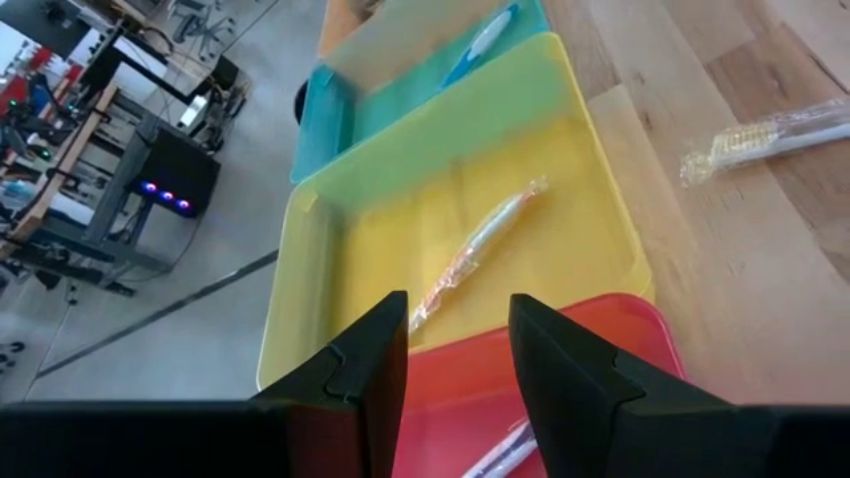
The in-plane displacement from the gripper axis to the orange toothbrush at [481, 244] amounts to 26 mm to the right and 48 mm down.
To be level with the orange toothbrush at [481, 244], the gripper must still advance 184 mm.
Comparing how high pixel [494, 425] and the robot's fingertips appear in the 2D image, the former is lower.
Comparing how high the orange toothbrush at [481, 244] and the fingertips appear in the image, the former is higher.
